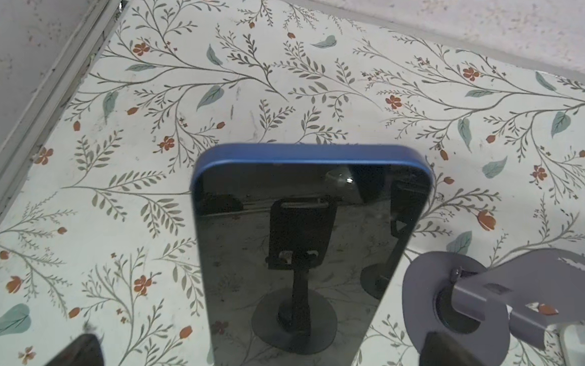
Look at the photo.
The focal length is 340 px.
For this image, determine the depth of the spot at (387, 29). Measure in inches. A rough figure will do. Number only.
15
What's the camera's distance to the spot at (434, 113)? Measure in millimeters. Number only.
339
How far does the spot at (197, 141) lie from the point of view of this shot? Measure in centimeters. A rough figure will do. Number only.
30
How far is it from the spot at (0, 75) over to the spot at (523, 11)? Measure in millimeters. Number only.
531
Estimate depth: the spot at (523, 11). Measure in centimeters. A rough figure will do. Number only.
36
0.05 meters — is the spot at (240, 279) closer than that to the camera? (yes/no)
No.
